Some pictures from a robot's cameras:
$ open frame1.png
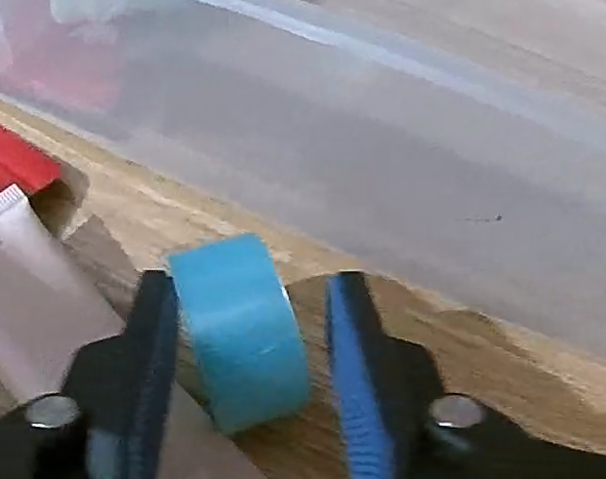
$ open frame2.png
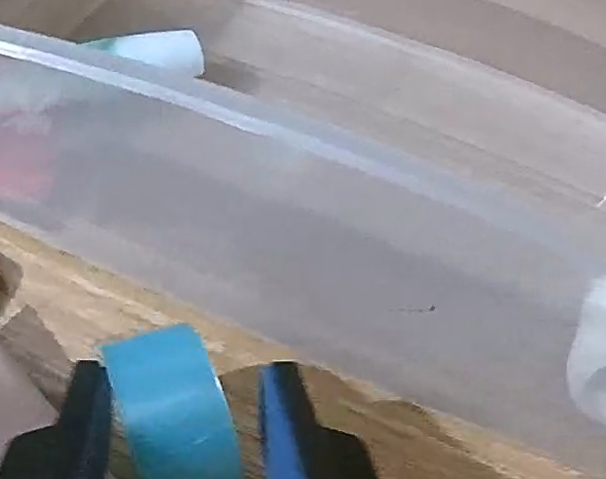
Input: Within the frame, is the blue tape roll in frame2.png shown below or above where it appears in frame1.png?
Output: Below
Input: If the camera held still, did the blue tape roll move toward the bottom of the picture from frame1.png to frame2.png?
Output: Yes
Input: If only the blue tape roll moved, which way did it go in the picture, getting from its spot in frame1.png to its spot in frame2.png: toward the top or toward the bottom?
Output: Toward the bottom
